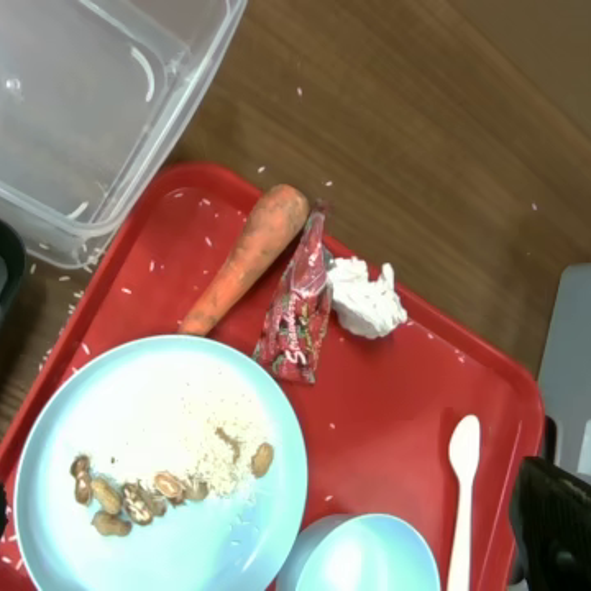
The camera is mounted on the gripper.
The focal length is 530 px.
What forward distance along the gripper's axis separates the fingertips from the pale blue plate at (214,547) in mm? Answer in a sentence. Counting only the direction the gripper points, the pale blue plate at (214,547) is ahead of the jaw tips by 170 millimeters.
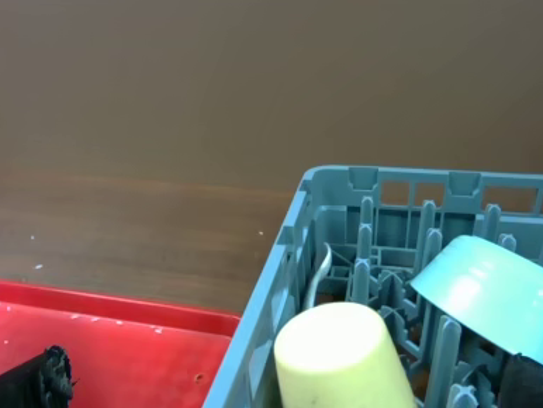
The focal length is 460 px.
What forward distance along the gripper's axis separates the fingertips from the yellow cup in mm? Answer in a sentence. Counting only the direction the gripper points, the yellow cup is ahead of the jaw tips by 78 millimeters.
